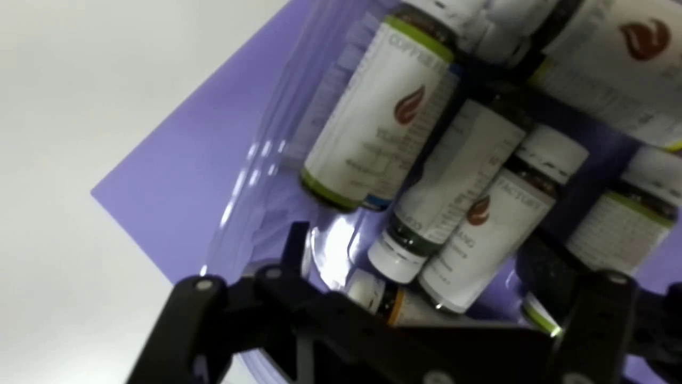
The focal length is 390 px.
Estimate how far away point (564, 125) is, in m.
0.15
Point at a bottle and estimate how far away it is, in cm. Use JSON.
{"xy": [514, 204], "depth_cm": 13.7}
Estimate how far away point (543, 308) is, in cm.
14.2
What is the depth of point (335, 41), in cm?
15.9
